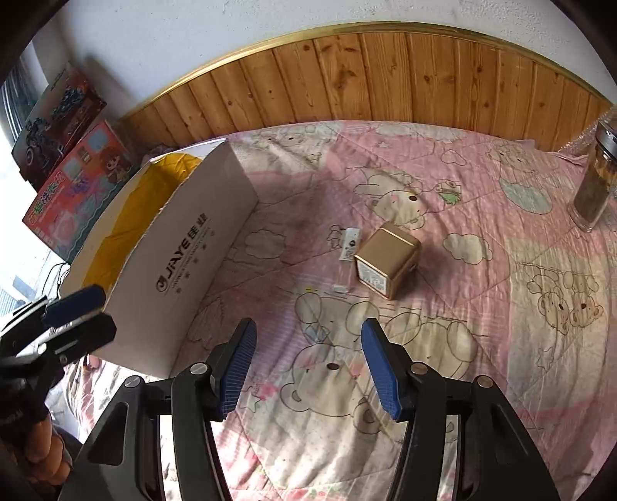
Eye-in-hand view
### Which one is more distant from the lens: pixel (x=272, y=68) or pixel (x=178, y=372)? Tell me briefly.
Pixel (x=272, y=68).

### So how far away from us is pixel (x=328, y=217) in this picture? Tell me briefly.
30.9 cm or so.

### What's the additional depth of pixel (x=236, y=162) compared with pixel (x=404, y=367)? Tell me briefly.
Pixel (x=236, y=162) sits 22.1 cm further back.

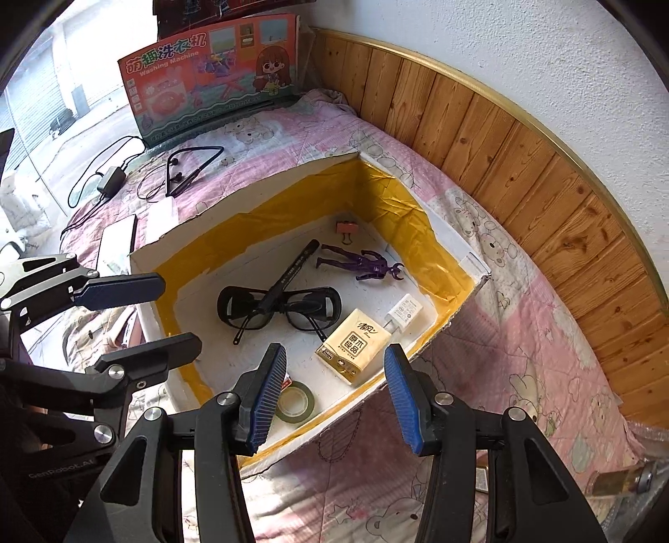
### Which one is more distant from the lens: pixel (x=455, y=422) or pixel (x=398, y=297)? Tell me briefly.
Pixel (x=398, y=297).

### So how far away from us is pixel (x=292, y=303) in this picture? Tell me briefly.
29.1 cm or so.

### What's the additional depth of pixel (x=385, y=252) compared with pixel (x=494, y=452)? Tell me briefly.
Pixel (x=385, y=252) sits 30.1 cm further back.

